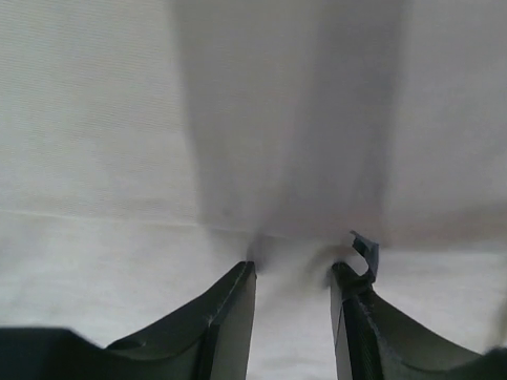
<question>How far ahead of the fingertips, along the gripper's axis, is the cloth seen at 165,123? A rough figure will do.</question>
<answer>0.01 m</answer>
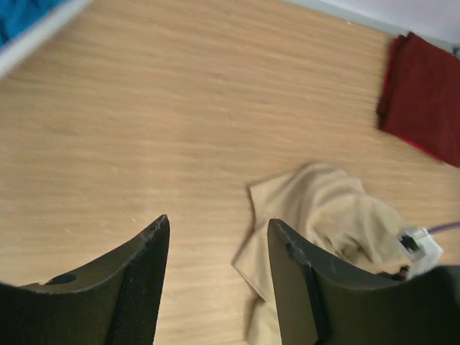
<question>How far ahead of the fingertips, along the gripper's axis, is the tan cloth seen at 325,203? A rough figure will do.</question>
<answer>0.18 m</answer>
